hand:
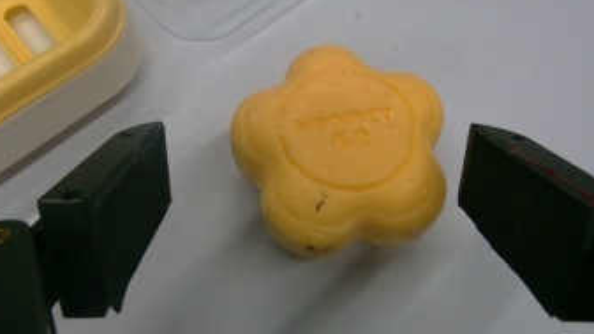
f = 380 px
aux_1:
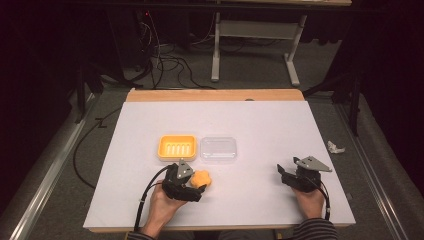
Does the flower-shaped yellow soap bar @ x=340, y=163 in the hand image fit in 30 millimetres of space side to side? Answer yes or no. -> no
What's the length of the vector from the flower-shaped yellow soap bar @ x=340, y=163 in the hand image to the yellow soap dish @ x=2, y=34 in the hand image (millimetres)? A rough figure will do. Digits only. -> 147
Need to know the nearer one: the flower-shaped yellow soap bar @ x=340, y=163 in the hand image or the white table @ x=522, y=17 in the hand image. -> flower-shaped yellow soap bar
